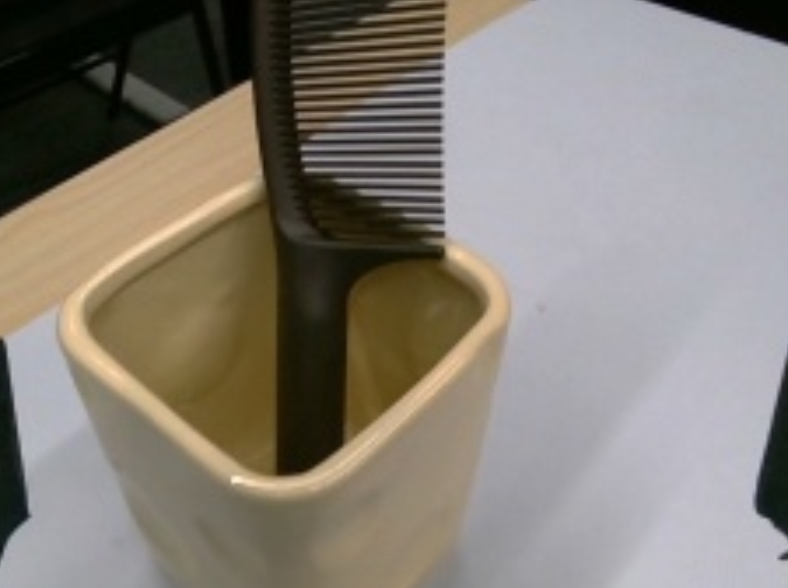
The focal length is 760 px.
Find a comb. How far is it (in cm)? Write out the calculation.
Position in the image: (355, 103)
Edges: (271, 208), (443, 208)
Span in pixels = 443 - 271 = 172 px
Actual span ≈ 4.2 cm
Distance from the camera = focal length × actual span / span in pixels = 760 × 4.2 / 172 = 18.6 cm
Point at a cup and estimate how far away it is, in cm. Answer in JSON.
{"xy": [295, 523], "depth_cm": 14.5}
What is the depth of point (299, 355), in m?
0.193
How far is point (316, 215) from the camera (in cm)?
18.9
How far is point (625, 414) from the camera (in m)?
0.285
